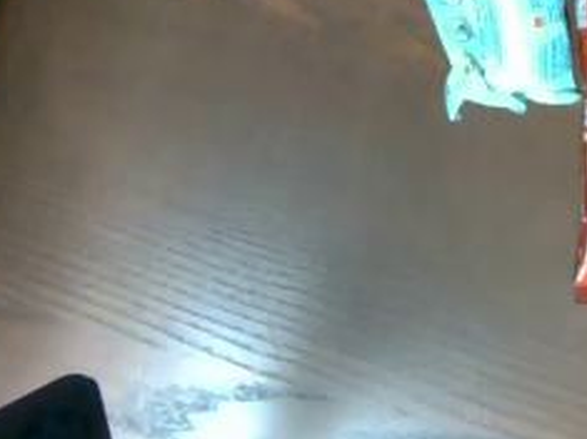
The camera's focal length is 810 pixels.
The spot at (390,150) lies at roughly 424 millimeters from the camera.
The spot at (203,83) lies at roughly 431 millimeters from the camera.
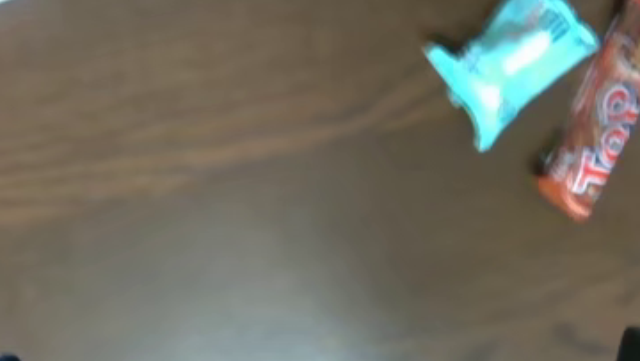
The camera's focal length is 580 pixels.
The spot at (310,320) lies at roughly 452 millimeters from the camera.
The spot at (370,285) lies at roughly 454 millimeters from the camera.
